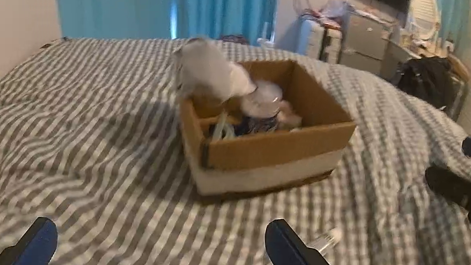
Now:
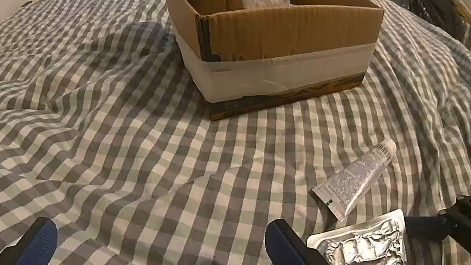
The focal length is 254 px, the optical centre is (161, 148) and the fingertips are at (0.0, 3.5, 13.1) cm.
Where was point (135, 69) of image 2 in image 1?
[146, 156]
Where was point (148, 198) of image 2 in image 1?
out of view
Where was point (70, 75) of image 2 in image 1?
[93, 149]
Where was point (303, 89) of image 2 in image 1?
[277, 185]
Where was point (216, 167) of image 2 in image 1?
[200, 244]
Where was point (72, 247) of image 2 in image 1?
out of view
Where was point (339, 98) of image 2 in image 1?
[306, 191]
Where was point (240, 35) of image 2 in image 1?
[231, 152]
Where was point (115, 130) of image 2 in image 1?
[129, 208]
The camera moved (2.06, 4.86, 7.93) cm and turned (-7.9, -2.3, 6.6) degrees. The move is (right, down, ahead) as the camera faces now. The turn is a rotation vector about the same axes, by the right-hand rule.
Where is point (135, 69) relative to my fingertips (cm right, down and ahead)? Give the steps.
Same point in image 1: (146, 156)
Lens distortion: small
Corrected for the turn = (146, 156) rotated by (7.9, 2.3, -6.6) degrees = (155, 122)
Disparity in y = 122 − 69 = 53 px
Pixels from centre = 122 − 148 = -26 px
Depth = (focal length × move down − pixels from centre × move ahead) / disparity = (254 × 4.86 − (-26) × 7.93) / 53 = (1234.44 − (-206.18)) / 53 = 1440.62 / 53 = 27.2 cm
Right of the camera ≈ -2.8 cm
Down from the camera ≈ -8.7 cm
From the fingertips = (right, down, depth) − fingertips = (-2.8, -8.7, 27.2) − (0.0, 3.5, 13.1) = (-2.8, -12.2, 14.1) cm
Between the fingers? no
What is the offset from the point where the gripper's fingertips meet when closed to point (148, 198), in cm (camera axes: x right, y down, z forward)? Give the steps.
Same point in image 1: out of view, so can't triangulate
Depth ≈ 17.4 cm
Right of the camera = (x − centre x) × depth / focal length = (148 − 161) × 17.4 / 254 = -0.9 cm
Down from the camera = (y − centre y) × depth / focal length = (198 − 148) × 17.4 / 254 = 3.4 cm
From the fingertips = (right, down, depth) − fingertips = (-0.9, 3.4, 17.4) − (0.0, 3.5, 13.1) = (-0.9, -0.1, 4.3) cm
Between the fingers? no
